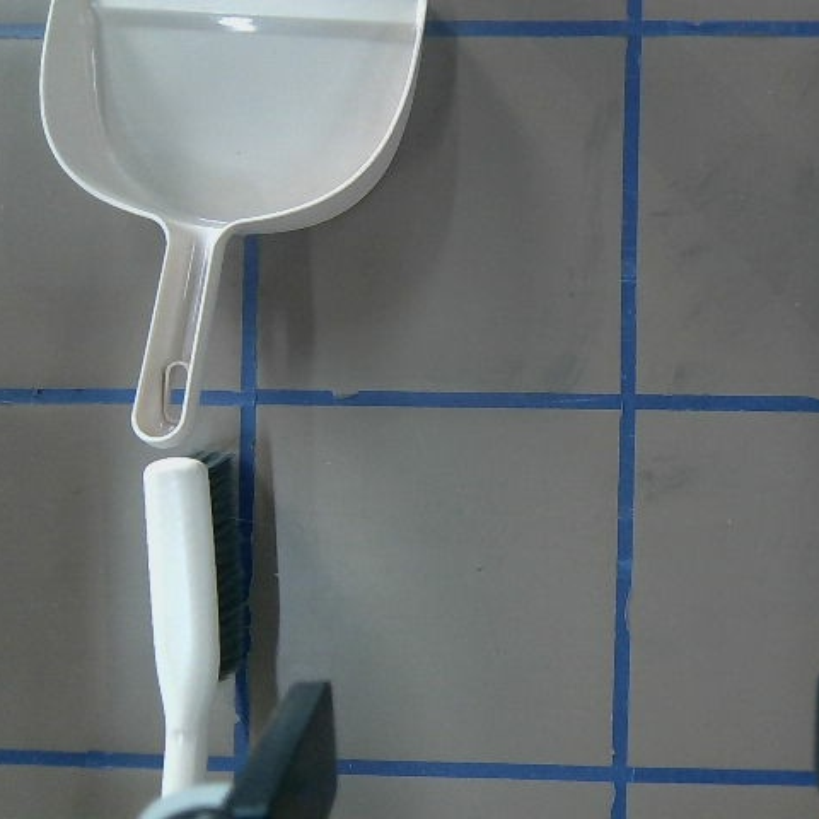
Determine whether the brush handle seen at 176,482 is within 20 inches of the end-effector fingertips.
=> Yes
